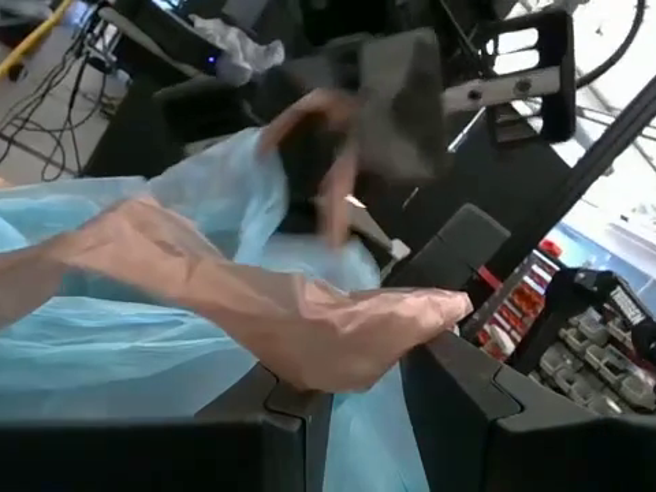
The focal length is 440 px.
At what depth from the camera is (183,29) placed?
805 mm

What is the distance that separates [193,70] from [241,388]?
35.91 inches

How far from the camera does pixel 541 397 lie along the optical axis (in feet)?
0.205

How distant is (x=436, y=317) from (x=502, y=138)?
0.158 metres

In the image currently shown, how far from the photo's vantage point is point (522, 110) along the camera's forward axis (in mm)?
209

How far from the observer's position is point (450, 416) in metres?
0.071

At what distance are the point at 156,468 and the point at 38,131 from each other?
8.886 feet

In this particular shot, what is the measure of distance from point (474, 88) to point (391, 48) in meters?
0.045

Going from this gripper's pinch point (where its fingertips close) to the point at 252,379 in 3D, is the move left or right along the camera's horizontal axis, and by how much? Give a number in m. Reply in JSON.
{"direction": "left", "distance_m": 0.022}

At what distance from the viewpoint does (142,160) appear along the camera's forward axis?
228.9 cm

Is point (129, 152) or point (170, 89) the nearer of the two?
point (170, 89)

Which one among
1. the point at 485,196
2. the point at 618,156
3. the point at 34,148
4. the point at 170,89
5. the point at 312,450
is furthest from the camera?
the point at 485,196

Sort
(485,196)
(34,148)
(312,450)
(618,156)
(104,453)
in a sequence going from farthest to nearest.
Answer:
(485,196) > (34,148) > (618,156) > (312,450) > (104,453)

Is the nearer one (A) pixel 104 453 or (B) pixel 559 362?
(A) pixel 104 453

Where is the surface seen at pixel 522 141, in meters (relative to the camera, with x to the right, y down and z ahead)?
(0.092, -0.049, 0.208)

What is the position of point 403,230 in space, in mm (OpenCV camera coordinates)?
(463, -95, 2714)

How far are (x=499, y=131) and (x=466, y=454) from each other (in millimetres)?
177

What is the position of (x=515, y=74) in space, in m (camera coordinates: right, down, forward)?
(0.083, -0.075, 0.194)

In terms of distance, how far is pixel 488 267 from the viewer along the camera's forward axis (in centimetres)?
70.0

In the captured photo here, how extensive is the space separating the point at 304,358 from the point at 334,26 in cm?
18.6

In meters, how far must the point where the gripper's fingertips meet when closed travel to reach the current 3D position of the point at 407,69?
0.111

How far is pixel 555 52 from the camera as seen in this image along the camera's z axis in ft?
0.623

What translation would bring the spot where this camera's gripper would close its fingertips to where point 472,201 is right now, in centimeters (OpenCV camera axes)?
(86.2, -28.9, 257.0)

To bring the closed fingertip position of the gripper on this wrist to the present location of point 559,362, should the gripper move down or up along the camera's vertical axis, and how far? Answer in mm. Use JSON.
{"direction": "down", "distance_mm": 630}

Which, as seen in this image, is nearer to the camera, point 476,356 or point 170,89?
point 476,356

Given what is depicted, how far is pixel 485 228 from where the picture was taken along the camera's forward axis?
2.132 m

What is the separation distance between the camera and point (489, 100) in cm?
19.5
